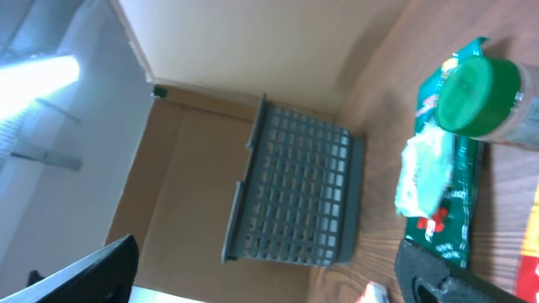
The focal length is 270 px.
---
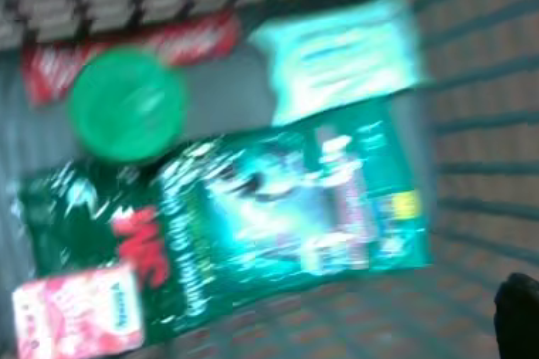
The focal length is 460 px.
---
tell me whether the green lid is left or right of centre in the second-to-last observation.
right
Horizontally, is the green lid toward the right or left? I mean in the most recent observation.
left
